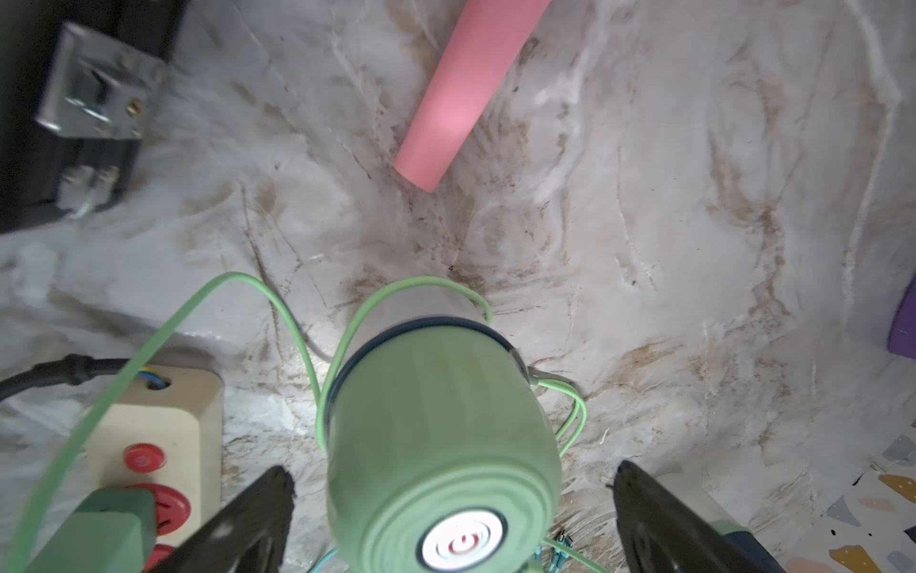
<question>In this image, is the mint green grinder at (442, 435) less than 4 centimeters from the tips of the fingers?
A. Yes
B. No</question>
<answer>A</answer>
